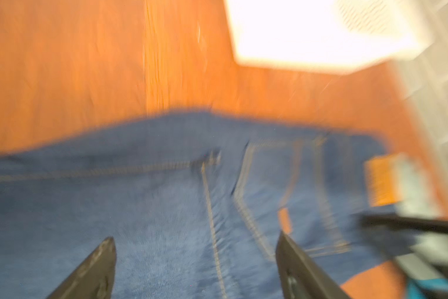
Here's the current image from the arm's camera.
Is the gripper currently to the right of the jeans near (181,184), so that it must move left?
A) No B) Yes
B
How much more forward travel do the fingers need to be level with the jeans near (181,184)?
A) 15 centimeters B) 32 centimeters
A
